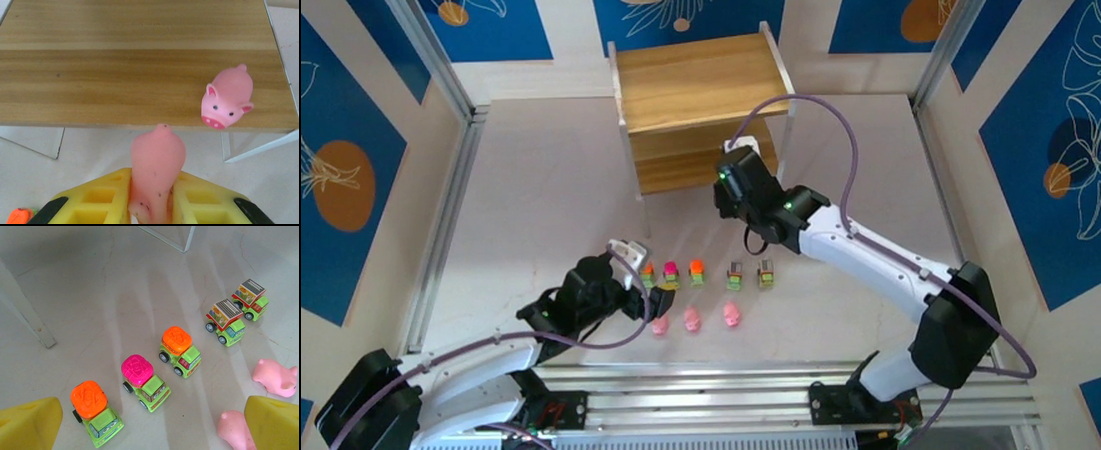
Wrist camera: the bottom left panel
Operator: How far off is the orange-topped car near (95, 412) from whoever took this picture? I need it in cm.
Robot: About 14.6 centimeters
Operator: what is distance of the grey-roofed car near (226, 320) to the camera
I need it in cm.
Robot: About 21.5 centimeters
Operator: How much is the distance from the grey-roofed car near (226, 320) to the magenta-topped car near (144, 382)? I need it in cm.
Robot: About 12.3 centimeters
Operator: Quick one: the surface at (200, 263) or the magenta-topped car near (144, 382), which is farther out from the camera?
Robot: The surface at (200, 263)
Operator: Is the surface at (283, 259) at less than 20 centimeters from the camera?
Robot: No
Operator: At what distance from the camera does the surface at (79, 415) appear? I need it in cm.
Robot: About 16.3 centimeters
